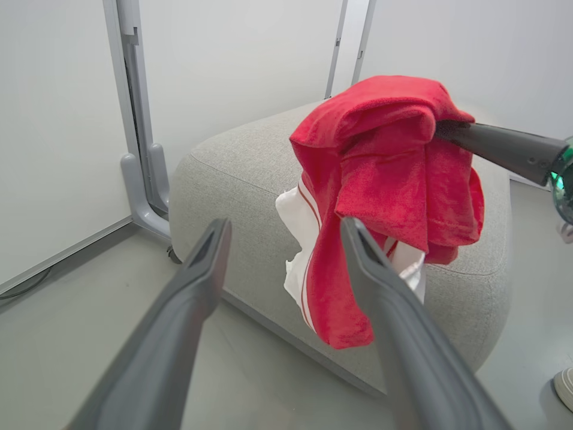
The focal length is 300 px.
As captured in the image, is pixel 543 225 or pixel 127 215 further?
pixel 543 225

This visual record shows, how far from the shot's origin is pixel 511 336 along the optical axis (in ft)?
2.16

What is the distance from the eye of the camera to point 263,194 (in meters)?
0.43

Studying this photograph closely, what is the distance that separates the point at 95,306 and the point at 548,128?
1571 millimetres

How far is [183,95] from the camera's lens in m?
0.76

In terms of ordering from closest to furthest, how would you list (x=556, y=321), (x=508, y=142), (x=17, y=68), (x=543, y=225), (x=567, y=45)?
1. (x=508, y=142)
2. (x=17, y=68)
3. (x=556, y=321)
4. (x=567, y=45)
5. (x=543, y=225)

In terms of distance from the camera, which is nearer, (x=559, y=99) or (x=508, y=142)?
(x=508, y=142)

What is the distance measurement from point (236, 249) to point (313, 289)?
274mm

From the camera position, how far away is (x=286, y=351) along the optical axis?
587 millimetres

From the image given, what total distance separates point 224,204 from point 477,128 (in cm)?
36.4

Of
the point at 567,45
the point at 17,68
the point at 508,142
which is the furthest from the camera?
the point at 567,45

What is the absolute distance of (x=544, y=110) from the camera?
1.04 meters

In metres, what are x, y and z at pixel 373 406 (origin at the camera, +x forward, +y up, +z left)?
(0.510, -0.337, -0.152)

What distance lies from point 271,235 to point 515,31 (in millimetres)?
1237

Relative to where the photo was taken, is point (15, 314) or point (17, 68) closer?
point (17, 68)

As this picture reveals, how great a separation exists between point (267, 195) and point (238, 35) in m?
0.66

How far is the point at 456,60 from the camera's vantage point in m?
1.13

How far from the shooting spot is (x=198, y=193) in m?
0.49

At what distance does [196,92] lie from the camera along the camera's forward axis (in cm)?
79.8

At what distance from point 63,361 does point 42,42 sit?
1.808 ft

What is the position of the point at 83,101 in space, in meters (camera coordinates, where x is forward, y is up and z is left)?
(0.558, 0.220, 0.391)

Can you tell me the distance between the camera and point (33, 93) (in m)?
0.48

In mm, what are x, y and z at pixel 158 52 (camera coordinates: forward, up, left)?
(654, 370, 291)
